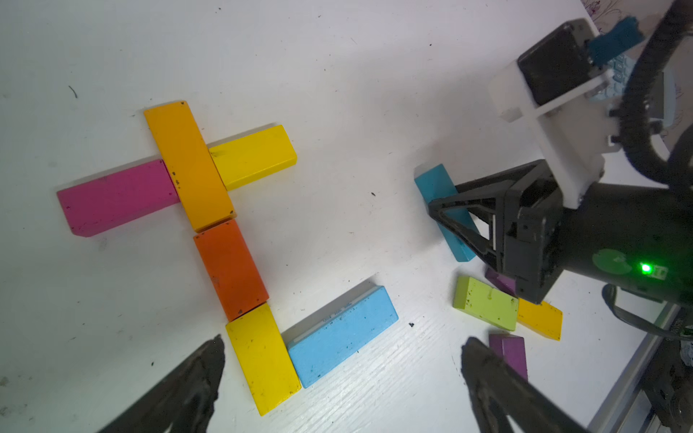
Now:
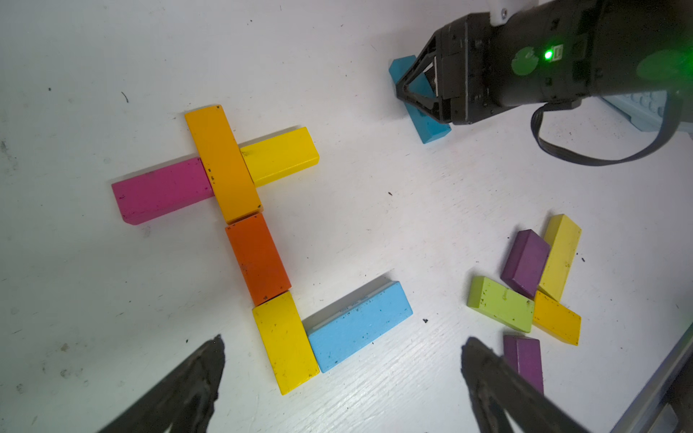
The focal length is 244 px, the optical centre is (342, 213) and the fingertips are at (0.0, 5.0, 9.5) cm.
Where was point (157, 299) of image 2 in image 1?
[116, 319]
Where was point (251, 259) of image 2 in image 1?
[223, 270]
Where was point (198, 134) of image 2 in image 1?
[160, 133]
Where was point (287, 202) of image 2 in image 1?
[263, 206]
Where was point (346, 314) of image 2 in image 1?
[329, 323]
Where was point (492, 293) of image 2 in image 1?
[478, 293]
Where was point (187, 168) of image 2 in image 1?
[147, 171]
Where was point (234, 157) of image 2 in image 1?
[201, 159]
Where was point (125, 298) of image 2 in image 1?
[78, 320]
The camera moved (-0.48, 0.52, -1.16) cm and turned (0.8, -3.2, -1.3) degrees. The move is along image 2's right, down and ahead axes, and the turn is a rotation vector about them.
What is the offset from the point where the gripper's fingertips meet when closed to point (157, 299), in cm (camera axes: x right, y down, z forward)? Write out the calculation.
Same point in image 1: (116, 319)
Lens distortion: small
Without the rotation = (116, 319) rotated by (-0.8, 3.2, 1.3) degrees = (137, 313)
Disparity in x = 137 - 157 = -20 px
Pixels from centre = 137 - 342 = -205 px
Depth = (focal length * move right - pixels from centre * move ahead) / disparity = (244 * (-0.48) - (-205) * (-1.16)) / (-20) = (-117.12 - 237.8) / (-20) = -354.92 / (-20) = 17.7 cm
Right of the camera: about -13.5 cm
Down from the camera: about 5.9 cm
Offset = (right, down, depth) - fingertips = (-13.5, 5.9, 17.7) - (0.0, 5.0, 9.5) = (-13.5, 0.9, 8.2) cm
If I closed now, would that point be between the fingertips? no
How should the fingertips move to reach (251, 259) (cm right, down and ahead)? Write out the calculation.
Same point in image 1: (223, 270)
Lens distortion: small
Without the rotation = (223, 270) rotated by (-0.8, 3.2, 1.3) degrees = (238, 270)
Disparity in x = 238 - 251 = -13 px
Pixels from centre = 238 - 342 = -104 px
Depth = (focal length * move right - pixels from centre * move ahead) / disparity = (244 * (-0.48) - (-104) * (-1.16)) / (-13) = (-117.12 - 120.64) / (-13) = -237.76 / (-13) = 18.3 cm
Right of the camera: about -6.9 cm
Down from the camera: about 3.2 cm
Offset = (right, down, depth) - fingertips = (-6.9, 3.2, 18.3) - (0.0, 5.0, 9.5) = (-6.9, -1.8, 8.8) cm
If I closed now, would that point be between the fingertips? no
